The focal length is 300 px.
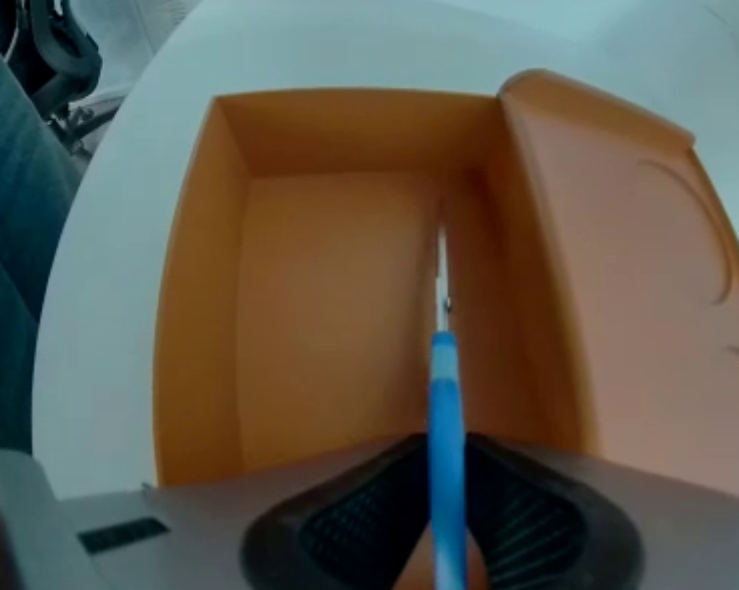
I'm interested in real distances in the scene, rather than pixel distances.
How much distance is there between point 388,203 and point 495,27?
311 millimetres

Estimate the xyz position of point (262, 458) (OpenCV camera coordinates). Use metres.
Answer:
(-0.048, 0.069, 0.124)

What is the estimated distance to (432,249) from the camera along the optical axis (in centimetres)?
15.2

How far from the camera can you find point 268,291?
0.15 meters

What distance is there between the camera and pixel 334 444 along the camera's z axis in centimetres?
12.5

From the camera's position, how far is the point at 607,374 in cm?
7.4

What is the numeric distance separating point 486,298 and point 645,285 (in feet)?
0.24

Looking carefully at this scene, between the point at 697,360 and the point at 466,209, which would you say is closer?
the point at 697,360

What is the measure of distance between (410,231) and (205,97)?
18.4 cm

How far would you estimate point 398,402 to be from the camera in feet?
0.42

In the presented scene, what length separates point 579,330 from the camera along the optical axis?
7.8 cm

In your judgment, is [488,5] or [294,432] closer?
[294,432]

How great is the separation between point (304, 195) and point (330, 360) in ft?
0.29

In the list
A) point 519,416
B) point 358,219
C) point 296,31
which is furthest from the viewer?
point 296,31

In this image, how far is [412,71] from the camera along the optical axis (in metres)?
0.21

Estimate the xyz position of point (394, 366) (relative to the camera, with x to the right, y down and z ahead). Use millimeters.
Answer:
(11, 32, 134)

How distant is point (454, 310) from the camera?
0.467 feet

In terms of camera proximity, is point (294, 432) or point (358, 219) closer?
point (294, 432)

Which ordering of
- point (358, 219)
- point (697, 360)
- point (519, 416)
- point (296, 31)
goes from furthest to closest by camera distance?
1. point (296, 31)
2. point (358, 219)
3. point (519, 416)
4. point (697, 360)

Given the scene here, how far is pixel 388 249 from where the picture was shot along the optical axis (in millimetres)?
152

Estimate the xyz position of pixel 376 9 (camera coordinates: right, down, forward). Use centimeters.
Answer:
(-1.1, -30.0, 25.1)

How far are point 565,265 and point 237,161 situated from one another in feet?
0.52

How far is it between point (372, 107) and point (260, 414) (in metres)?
0.15
